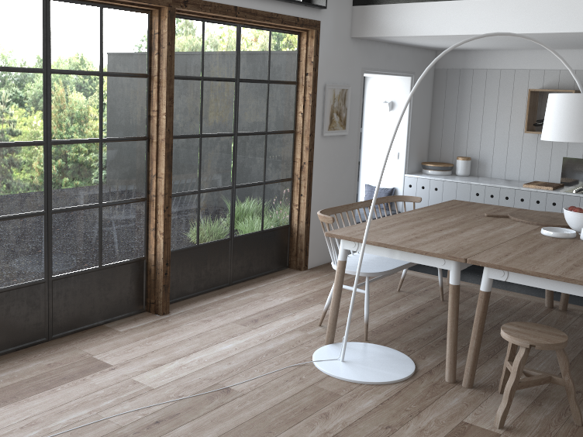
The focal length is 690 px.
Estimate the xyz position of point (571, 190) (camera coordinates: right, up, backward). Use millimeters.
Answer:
(2743, 275, -6908)

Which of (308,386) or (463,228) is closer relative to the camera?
(308,386)

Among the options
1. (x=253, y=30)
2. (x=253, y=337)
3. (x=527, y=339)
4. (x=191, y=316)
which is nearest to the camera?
(x=527, y=339)

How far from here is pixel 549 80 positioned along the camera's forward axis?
23.9 ft

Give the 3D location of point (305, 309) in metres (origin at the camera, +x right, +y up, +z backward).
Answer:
(0.10, -0.69, -5.24)

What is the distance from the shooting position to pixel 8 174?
3.91m

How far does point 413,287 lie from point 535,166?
95.8 inches

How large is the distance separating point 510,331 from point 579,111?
4.68ft

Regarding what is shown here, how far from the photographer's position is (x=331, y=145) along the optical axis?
6.43m

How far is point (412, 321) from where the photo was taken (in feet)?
16.7

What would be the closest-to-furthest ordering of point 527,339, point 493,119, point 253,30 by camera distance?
point 527,339, point 253,30, point 493,119

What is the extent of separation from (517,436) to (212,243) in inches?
110

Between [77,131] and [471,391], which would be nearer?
[471,391]

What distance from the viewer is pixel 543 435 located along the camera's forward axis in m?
3.51

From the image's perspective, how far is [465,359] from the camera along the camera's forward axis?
443cm

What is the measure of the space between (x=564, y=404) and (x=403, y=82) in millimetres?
4529

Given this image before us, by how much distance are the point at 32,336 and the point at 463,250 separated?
268 centimetres

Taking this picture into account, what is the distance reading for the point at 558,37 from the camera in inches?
229

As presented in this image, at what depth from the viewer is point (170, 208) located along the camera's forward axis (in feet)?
15.8

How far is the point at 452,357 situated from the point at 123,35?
2.89 meters

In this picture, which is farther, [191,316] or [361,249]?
[191,316]

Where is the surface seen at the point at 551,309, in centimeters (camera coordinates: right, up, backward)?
(205, -71, -558)

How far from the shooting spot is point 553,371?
432 cm
